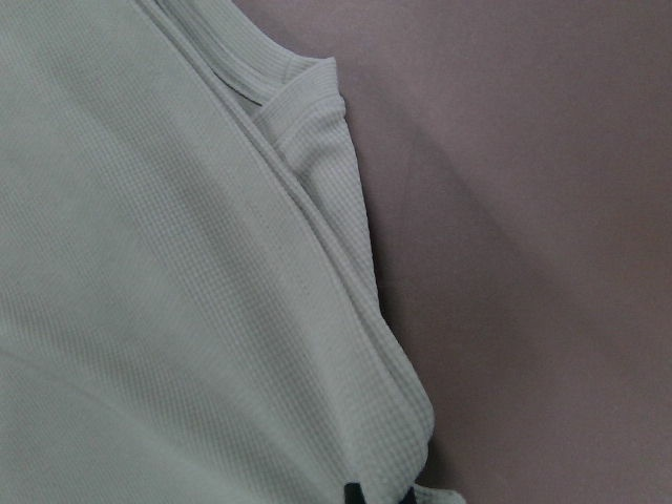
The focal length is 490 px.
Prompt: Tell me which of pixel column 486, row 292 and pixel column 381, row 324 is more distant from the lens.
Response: pixel column 486, row 292

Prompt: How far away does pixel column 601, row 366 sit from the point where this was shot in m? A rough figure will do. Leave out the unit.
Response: 0.19

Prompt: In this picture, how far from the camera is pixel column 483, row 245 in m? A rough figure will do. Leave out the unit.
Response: 0.20

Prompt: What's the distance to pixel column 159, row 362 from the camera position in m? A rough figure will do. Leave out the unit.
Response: 0.19

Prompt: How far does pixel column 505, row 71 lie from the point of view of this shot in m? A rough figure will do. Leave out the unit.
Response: 0.20

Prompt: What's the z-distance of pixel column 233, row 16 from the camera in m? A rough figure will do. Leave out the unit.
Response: 0.22

